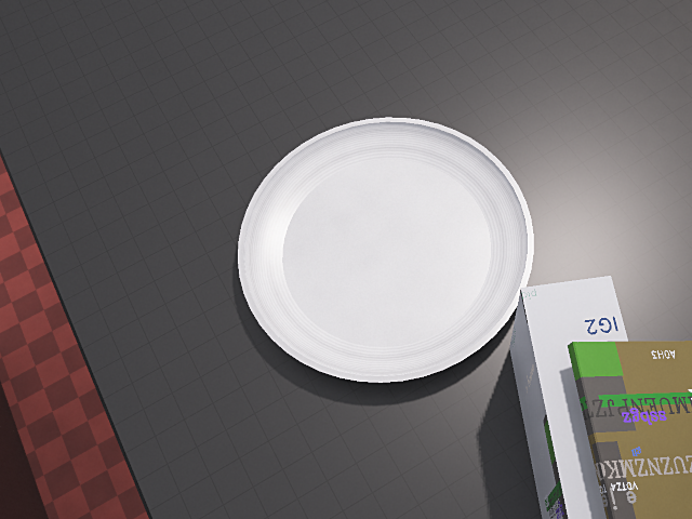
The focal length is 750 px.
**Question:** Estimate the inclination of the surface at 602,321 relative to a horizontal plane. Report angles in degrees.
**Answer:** 0

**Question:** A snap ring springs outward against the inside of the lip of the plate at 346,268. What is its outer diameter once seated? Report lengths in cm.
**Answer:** 14.1

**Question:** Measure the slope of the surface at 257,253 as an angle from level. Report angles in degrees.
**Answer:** 27

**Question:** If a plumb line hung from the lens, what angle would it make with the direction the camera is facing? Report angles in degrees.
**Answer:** 27

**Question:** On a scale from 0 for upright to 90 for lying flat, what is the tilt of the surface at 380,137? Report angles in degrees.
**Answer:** 64

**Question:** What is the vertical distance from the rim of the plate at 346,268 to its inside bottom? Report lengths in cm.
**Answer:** 1.0

